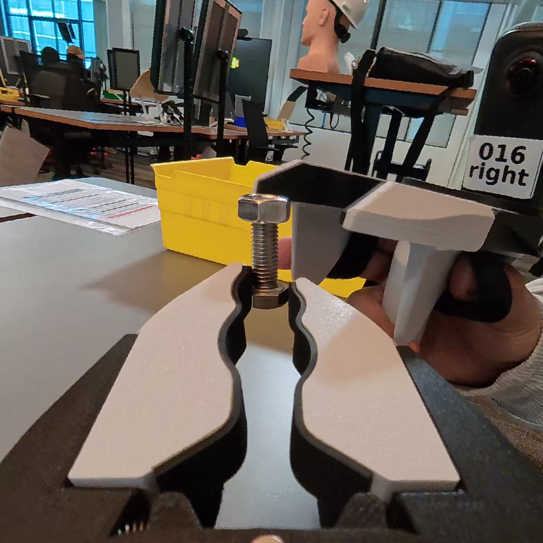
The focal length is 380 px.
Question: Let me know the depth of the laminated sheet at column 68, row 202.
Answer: 651 mm.

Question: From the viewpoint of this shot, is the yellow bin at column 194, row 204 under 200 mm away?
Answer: No.

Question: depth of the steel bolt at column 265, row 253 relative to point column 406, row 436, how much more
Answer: 65 mm.

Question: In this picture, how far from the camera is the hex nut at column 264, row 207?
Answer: 125 mm.

